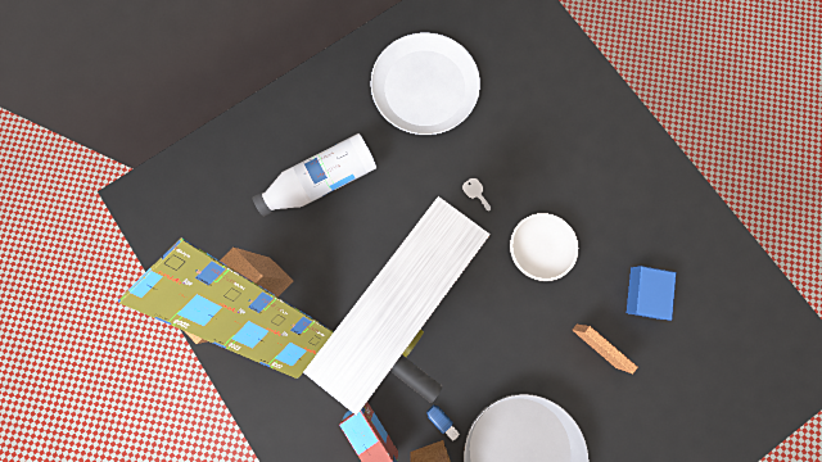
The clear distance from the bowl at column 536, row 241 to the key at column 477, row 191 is 45 mm.
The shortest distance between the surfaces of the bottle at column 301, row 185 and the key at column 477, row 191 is 123 mm.
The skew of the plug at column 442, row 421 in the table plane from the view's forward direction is 44 deg.
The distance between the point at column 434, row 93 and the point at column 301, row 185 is 236 mm.
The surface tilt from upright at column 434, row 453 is 0 deg.
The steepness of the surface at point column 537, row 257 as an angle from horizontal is 0 deg.
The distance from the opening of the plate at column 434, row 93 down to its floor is 14 mm.
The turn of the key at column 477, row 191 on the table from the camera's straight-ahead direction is 36 deg.
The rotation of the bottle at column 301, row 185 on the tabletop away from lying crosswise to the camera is 28 deg.
